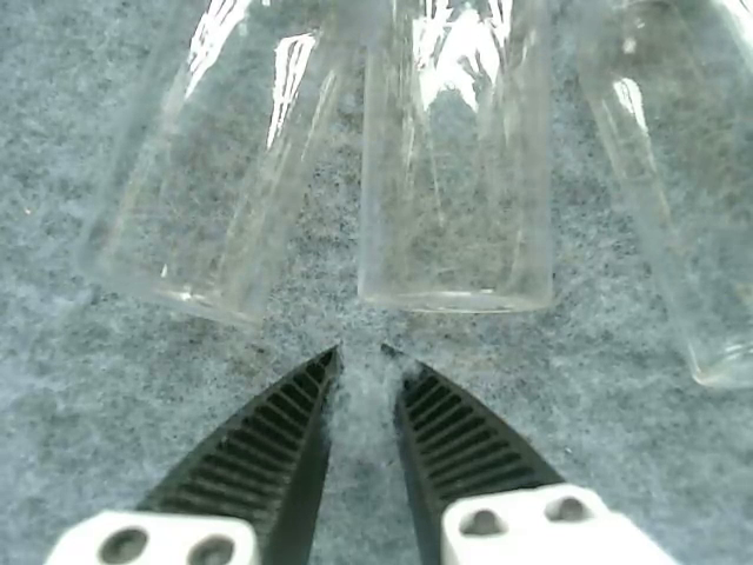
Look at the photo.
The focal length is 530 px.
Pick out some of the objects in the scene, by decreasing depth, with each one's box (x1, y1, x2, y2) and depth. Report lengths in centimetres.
1. clear plastic cup: [80, 0, 347, 324]; 13.9 cm
2. clear plastic cup: [359, 0, 553, 312]; 13.6 cm
3. clear plastic cup: [580, 0, 753, 387]; 13.6 cm

